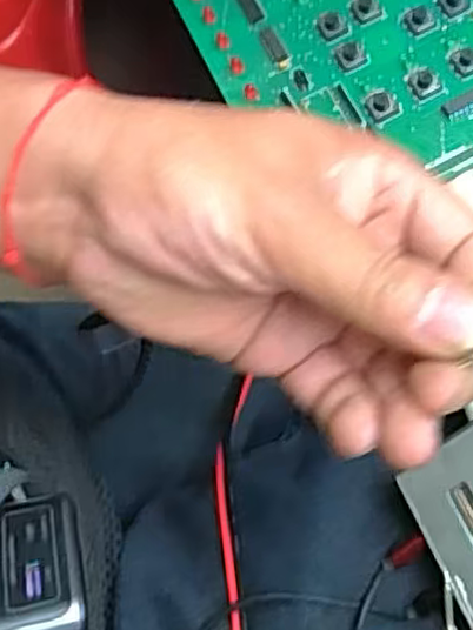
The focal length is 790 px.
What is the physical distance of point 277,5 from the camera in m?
0.358

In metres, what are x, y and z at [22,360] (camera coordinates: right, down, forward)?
(-0.110, 0.021, 0.443)

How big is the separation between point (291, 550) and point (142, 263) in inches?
7.12

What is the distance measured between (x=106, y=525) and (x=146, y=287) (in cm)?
18.4

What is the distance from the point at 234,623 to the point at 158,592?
0.123ft

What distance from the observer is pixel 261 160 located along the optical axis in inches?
8.37

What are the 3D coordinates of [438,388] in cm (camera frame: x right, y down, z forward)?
(5.3, 1.8, 20.8)

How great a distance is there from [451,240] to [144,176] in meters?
0.091

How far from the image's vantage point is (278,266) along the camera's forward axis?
21.1 cm

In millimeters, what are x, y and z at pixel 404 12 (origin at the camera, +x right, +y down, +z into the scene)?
(76, -138, 340)

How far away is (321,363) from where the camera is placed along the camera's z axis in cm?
25.1

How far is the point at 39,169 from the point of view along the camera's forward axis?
0.763 feet

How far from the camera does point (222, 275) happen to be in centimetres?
21.9

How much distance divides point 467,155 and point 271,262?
15.1 centimetres

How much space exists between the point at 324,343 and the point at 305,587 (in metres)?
0.138

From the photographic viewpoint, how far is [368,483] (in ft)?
1.183

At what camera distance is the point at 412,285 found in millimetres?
209

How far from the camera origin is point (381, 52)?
340mm
